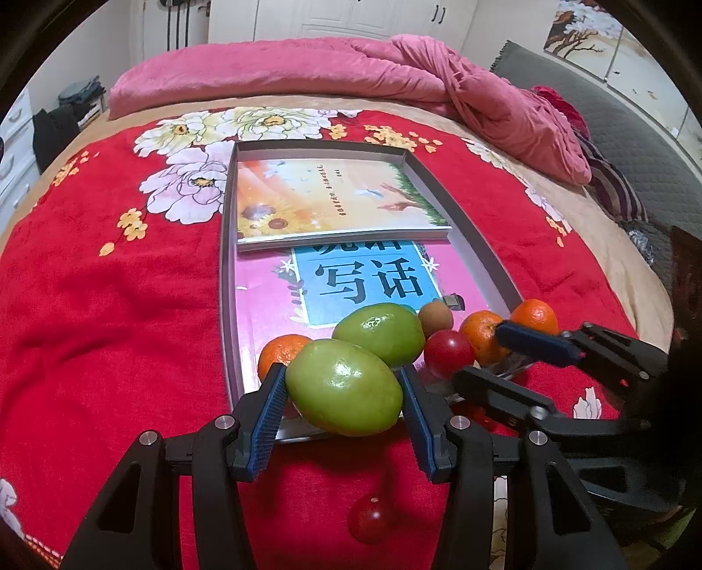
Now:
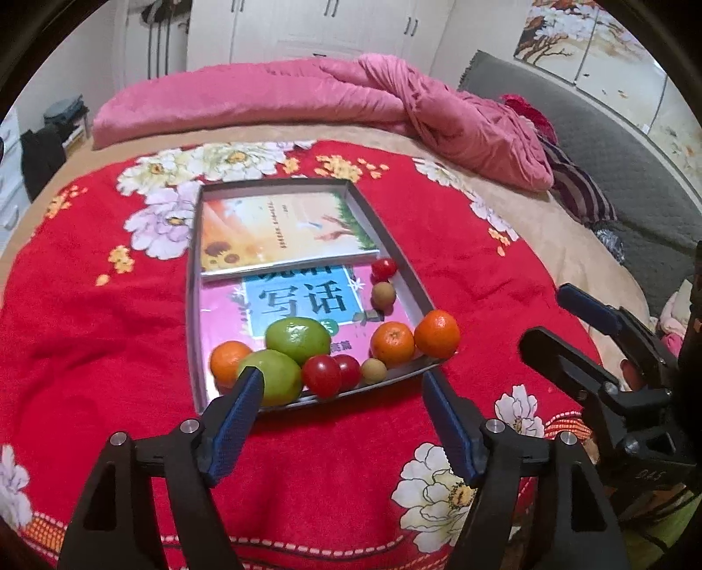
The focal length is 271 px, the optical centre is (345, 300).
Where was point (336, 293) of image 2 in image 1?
[410, 273]
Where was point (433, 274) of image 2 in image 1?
[505, 259]
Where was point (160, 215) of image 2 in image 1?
[184, 175]
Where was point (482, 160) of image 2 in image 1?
[526, 147]
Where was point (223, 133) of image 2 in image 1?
[254, 101]
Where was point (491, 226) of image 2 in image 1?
[547, 214]
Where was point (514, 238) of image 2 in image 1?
[568, 229]
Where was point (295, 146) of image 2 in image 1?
[339, 113]
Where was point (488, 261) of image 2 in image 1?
[550, 250]
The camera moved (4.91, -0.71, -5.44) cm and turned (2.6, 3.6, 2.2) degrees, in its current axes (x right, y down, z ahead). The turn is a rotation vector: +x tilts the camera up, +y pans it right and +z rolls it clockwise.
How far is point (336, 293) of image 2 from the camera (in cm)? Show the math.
Same point in image 1: (410, 273)
Lens distortion: small
Without the rotation = (410, 273) rotated by (-2.6, -3.6, -2.2) degrees = (391, 284)
Shift in x = 391 − 336 = 55 px
Pixels from centre = 391 − 345 = 46 px
Depth = (focal length × move right − pixels from centre × move ahead) / shift = (271 × 4.91 − 46 × (-5.44)) / 55 = (1330.61 − (-250.24)) / 55 = 1580.85 / 55 = 28.7 cm
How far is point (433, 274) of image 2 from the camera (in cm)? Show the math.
Same point in image 1: (505, 259)
Lens distortion: too large to triangulate
Depth by eye ≈ 33.2 cm
